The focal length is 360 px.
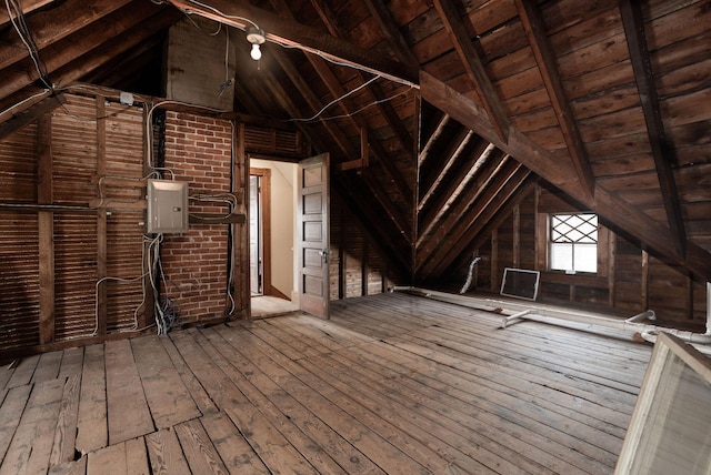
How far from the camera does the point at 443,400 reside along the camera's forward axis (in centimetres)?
252

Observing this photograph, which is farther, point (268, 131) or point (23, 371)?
point (268, 131)

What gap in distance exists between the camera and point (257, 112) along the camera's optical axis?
17.1 feet

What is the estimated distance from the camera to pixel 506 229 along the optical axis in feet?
21.6

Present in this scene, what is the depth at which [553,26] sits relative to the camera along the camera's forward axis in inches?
100

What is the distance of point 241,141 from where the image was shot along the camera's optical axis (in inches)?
181

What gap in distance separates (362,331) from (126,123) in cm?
346

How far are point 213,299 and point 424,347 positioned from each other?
2.60m

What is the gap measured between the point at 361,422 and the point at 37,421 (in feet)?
6.63

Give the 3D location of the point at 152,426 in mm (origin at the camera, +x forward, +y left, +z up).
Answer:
(2180, 1224, -1144)

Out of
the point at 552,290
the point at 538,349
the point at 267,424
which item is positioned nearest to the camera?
the point at 267,424

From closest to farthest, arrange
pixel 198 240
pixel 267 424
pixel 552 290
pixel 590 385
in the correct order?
pixel 267 424 < pixel 590 385 < pixel 198 240 < pixel 552 290

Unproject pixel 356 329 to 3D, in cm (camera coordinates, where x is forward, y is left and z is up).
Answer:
(423, -1, -107)

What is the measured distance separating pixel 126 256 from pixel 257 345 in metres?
1.76

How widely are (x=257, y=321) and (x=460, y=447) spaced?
3.17m

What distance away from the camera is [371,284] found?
6.25 metres

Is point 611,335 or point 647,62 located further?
point 611,335

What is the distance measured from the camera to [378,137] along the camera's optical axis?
4527 millimetres

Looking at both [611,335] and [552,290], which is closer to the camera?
[611,335]

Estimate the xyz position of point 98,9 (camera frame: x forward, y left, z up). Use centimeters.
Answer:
(276, 197, 174)

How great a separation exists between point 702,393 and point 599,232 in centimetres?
534

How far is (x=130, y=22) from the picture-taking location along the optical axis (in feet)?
10.8

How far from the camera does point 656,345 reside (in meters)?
1.17
